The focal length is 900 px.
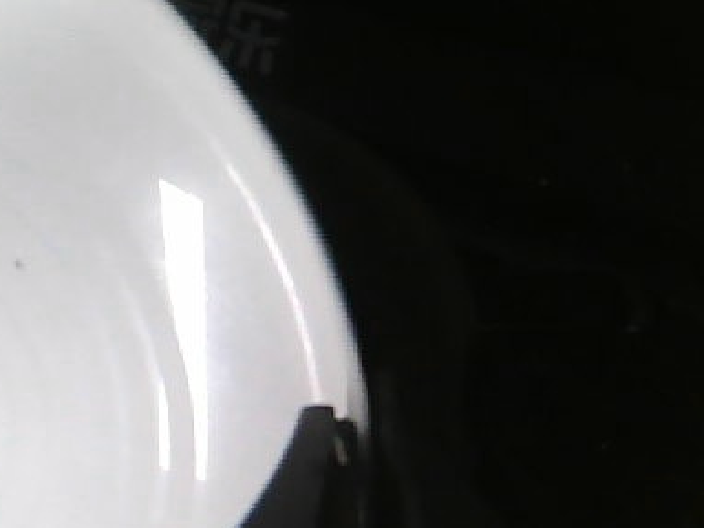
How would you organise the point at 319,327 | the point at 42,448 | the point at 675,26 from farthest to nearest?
1. the point at 675,26
2. the point at 42,448
3. the point at 319,327

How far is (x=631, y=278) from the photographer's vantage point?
17.9 centimetres

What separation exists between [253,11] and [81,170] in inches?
2.86

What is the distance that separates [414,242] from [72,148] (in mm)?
74

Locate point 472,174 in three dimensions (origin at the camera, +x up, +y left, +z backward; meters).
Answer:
(0.019, -0.025, -0.186)

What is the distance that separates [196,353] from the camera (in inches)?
5.57

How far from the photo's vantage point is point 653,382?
17.7 cm

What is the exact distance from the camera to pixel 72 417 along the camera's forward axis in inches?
5.79

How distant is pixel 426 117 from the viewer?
0.19 metres

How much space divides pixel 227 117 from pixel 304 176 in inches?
2.25

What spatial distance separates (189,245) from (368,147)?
63 mm

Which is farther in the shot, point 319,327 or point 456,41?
point 456,41

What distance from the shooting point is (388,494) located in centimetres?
9.1

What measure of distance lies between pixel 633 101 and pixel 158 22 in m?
0.10

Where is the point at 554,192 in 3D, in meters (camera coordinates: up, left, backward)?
(0.015, -0.041, -0.183)

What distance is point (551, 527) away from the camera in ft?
0.59

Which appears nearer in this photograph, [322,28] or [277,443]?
[277,443]

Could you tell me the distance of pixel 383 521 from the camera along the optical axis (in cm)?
9.3

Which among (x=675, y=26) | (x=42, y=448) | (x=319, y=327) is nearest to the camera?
(x=319, y=327)

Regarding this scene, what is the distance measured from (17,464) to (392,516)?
0.09 metres

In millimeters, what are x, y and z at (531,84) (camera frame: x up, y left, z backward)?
(37, -37, -184)

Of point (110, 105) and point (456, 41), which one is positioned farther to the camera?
point (456, 41)

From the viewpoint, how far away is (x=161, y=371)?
0.472 feet
